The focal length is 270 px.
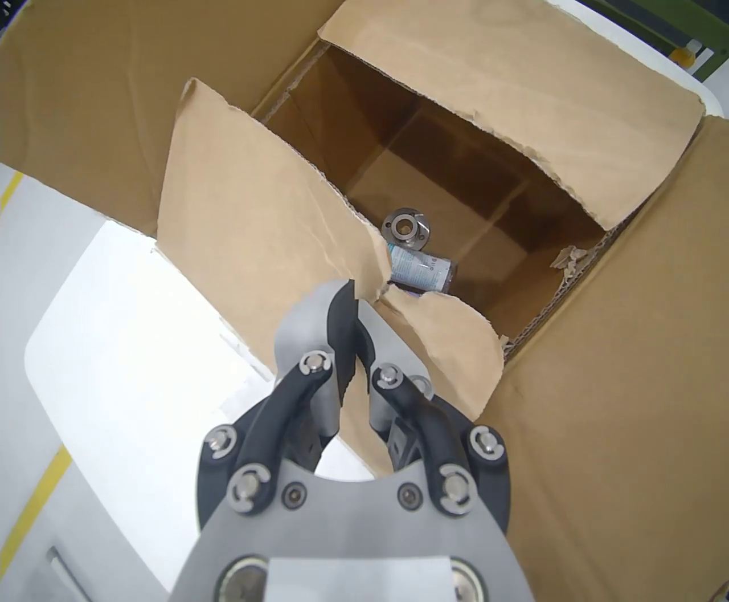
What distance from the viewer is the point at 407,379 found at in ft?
0.289

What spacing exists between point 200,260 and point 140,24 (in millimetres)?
135

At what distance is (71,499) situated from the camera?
1.330 ft

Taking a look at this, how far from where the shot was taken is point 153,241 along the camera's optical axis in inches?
15.64

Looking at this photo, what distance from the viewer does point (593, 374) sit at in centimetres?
12.3

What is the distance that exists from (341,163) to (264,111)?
0.123 metres

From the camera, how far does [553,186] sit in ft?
0.943

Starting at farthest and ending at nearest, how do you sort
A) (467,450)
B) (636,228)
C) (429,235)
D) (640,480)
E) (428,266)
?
(429,235)
(428,266)
(636,228)
(640,480)
(467,450)

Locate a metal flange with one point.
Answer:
(406, 227)

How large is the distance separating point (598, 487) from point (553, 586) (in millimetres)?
45

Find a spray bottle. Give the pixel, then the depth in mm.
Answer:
[422, 271], 275 mm

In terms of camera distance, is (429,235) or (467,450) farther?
(429,235)

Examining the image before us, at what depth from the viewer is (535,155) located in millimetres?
148

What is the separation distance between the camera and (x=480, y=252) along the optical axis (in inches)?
11.98

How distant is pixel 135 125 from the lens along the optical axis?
156 millimetres

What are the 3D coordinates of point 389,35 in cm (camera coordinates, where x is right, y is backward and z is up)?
(2.3, -17.1, 17.9)

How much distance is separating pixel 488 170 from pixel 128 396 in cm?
57.5

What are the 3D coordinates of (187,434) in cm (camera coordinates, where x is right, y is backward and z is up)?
(-23.1, -36.3, -18.0)
